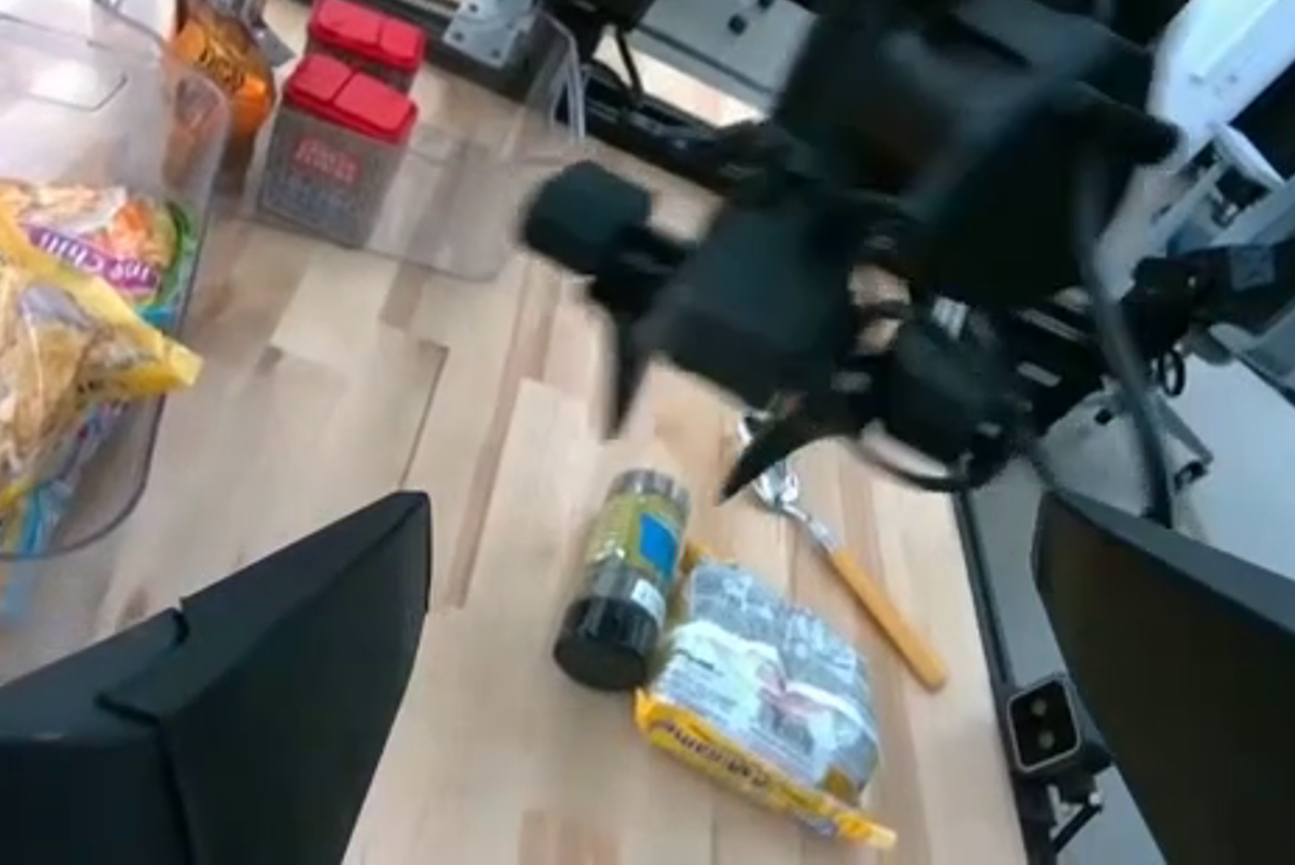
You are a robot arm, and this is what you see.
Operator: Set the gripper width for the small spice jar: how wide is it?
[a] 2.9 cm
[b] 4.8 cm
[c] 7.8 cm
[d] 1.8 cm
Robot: b
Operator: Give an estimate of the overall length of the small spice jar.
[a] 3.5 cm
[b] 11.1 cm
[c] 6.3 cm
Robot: b
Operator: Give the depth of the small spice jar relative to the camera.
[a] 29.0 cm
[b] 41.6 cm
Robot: b
